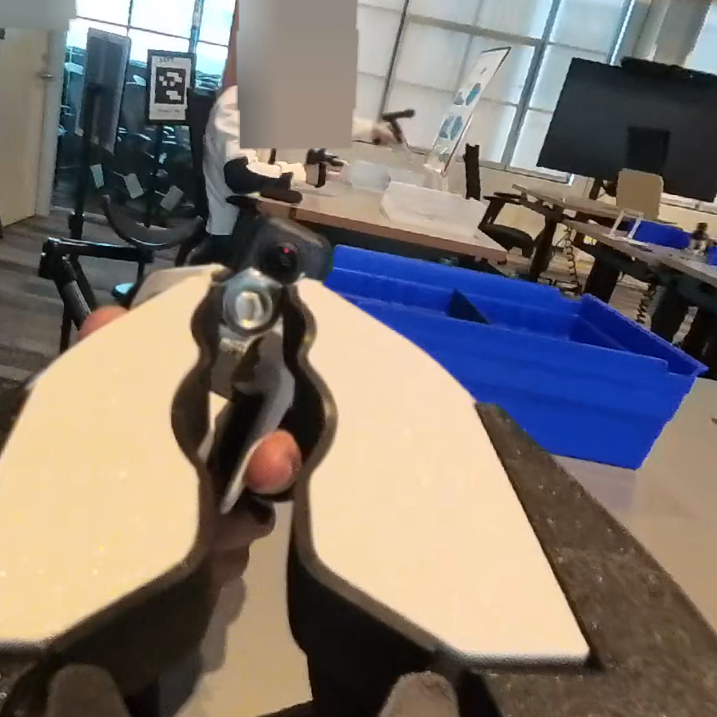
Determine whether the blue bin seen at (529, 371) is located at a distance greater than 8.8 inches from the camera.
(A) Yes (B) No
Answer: A
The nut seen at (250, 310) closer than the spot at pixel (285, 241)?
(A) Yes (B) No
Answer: A
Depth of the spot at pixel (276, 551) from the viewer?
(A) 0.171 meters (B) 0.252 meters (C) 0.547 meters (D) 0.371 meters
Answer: D
